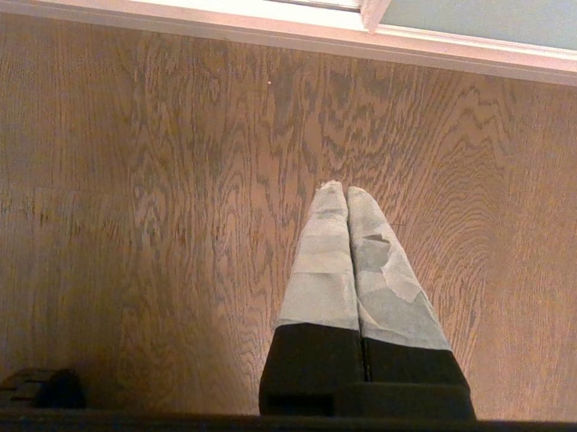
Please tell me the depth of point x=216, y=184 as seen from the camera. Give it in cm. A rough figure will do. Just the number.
53
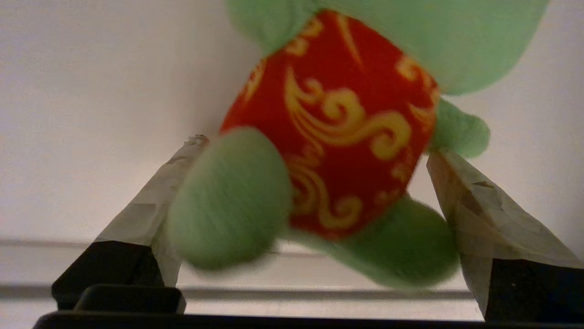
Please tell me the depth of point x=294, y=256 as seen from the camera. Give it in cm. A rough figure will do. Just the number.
18
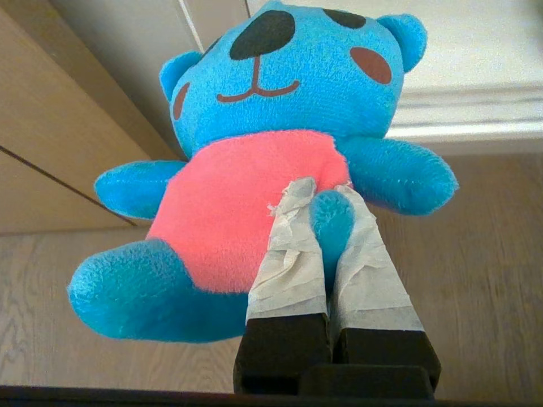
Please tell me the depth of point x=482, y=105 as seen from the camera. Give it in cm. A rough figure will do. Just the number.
66
